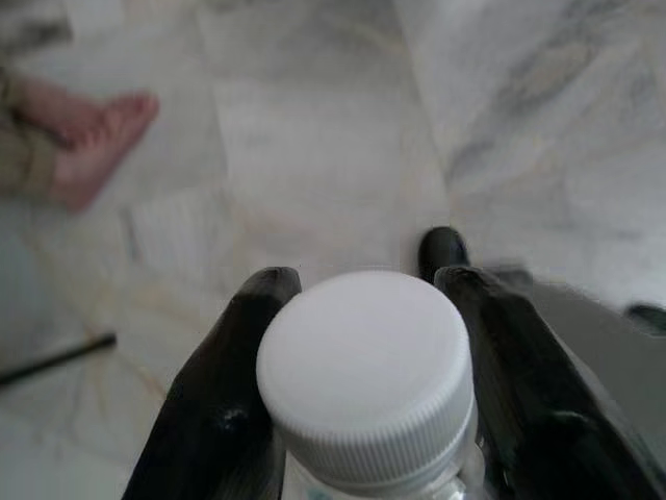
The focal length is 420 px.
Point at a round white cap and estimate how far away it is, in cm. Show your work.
Position in the image: (363, 367)
Opposite edges: (258, 385), (472, 385)
Size in the image = 472 - 258 = 214 px
Real size ~ 3.1 cm
Distance = focal length * real size / size in the image = 420 * 3.1 / 214 = 6.1 cm
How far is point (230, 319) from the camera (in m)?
0.07
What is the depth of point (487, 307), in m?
0.07
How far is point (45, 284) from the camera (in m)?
0.82
